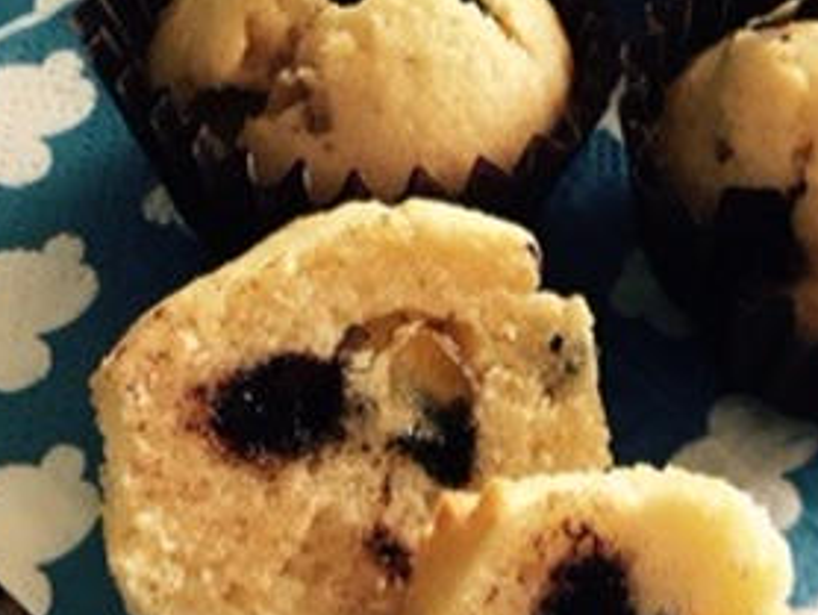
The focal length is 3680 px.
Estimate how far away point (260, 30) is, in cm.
42.0
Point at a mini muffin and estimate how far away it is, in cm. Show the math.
Position in the image: (342, 48)
Edges: (77, 25), (613, 66)
Size in pixels = √((613 − 77)² + (66 − 25)²) = 538 px
True size ≈ 6.1 cm
Distance from the camera = focal length × true size ÷ size in pixels = 3680 × 6.1 ÷ 538 = 41.7 cm
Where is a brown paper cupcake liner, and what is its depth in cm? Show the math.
Position in the image: (210, 139)
Edges: (80, 33), (610, 92)
Size in pixels = √((610 − 80)² + (92 − 33)²) = 533 px
True size ≈ 6.2 cm
Distance from the camera = focal length × true size ÷ size in pixels = 3680 × 6.2 ÷ 533 = 42.8 cm
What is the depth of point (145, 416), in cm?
38.2
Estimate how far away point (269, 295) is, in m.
0.388
